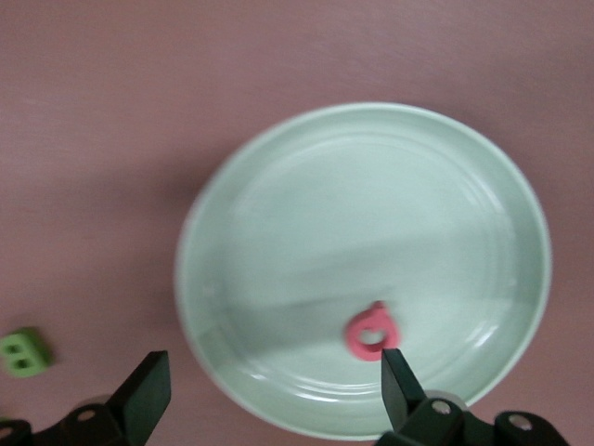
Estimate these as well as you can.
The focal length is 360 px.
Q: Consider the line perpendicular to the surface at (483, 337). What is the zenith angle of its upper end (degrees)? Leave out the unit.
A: 42
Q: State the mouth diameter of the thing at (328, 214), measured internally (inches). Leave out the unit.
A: 7.4
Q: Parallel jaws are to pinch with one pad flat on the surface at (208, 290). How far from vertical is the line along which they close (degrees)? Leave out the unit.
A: 49
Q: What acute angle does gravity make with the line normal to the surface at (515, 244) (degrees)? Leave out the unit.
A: 50
